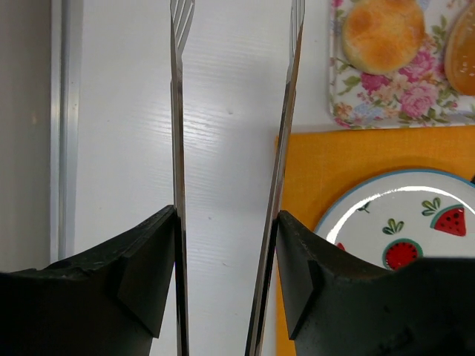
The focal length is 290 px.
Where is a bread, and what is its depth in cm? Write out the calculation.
Location: (383, 33)
Edges: (342, 37), (423, 37)
Size in pixels = 423 - 342 = 81 px
Actual size ≈ 6.5 cm
Distance from the camera = focal length · actual size / size in pixels = 290 · 6.5 / 81 = 23.3 cm
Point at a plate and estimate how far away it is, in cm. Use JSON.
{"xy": [403, 216], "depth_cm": 29.5}
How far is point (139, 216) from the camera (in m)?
0.32
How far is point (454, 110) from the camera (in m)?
0.28
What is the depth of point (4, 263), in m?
0.30
